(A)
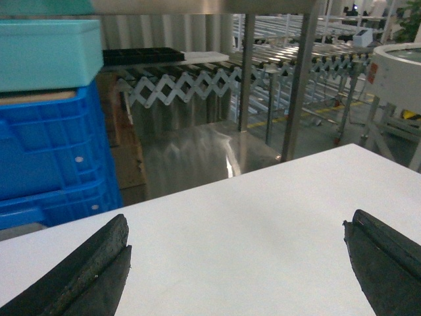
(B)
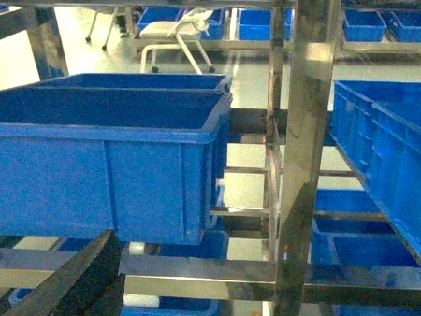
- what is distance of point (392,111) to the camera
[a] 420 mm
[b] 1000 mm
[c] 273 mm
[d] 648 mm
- [d] 648 mm
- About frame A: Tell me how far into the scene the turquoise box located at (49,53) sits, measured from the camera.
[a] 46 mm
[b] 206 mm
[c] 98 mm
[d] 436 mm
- [d] 436 mm
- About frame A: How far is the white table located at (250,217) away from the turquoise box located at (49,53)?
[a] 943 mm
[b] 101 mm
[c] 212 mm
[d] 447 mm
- [d] 447 mm
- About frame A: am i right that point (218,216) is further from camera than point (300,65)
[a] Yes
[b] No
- [b] No
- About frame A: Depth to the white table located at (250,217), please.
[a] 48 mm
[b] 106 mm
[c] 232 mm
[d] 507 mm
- [d] 507 mm
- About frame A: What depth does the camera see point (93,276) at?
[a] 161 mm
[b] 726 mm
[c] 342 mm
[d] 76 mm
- [d] 76 mm
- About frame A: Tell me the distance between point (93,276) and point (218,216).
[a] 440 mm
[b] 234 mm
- [a] 440 mm
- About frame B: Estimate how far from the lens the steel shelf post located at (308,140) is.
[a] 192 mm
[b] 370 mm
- [b] 370 mm
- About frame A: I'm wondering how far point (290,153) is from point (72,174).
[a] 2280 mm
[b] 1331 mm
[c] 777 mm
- [c] 777 mm
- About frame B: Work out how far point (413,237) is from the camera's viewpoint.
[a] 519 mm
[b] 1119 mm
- [a] 519 mm
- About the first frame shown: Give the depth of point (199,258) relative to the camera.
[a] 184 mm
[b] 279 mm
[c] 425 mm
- [c] 425 mm
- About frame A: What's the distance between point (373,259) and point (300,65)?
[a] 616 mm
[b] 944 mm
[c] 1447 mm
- [b] 944 mm
